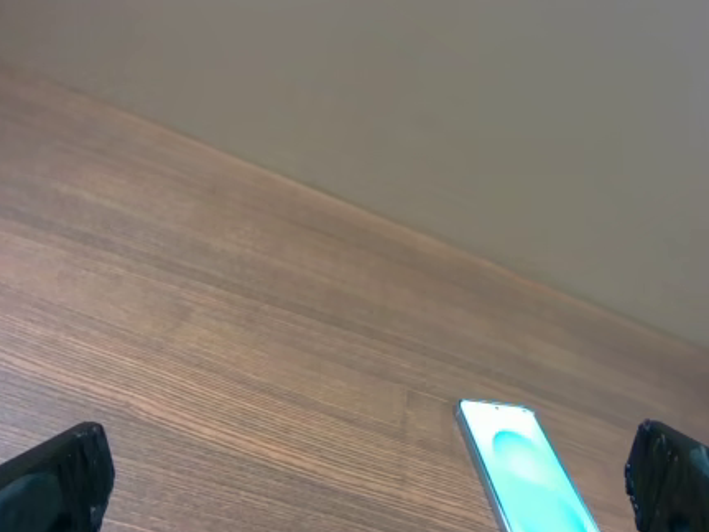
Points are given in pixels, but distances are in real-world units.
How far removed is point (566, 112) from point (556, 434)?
332mm

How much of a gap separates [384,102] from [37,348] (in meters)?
0.404

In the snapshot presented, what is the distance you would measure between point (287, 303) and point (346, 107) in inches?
10.09

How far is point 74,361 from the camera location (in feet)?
1.001

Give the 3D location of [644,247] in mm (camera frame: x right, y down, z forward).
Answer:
(345, -22, 620)

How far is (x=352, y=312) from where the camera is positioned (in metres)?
0.448

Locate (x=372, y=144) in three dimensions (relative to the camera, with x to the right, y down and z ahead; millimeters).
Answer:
(21, -135, 593)

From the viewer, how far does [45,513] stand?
0.078m

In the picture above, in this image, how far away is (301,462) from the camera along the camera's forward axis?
305mm

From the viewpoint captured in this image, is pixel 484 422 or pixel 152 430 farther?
pixel 484 422

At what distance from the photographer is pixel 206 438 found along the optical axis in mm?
295

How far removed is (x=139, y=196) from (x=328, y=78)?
0.230m

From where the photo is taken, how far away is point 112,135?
0.543 metres

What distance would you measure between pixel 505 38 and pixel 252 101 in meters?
0.273

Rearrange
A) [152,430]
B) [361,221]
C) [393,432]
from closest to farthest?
[152,430]
[393,432]
[361,221]

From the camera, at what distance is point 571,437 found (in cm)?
41.8

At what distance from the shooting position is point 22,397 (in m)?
0.275

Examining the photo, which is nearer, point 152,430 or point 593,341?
point 152,430

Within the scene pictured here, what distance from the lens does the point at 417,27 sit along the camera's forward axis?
529 mm

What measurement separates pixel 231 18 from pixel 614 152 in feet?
1.408

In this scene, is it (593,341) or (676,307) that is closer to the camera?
(593,341)

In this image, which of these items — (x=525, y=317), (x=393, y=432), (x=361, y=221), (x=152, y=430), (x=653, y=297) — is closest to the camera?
(x=152, y=430)

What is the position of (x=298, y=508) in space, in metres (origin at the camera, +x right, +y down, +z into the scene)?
(-0.029, 0.127, 0.281)
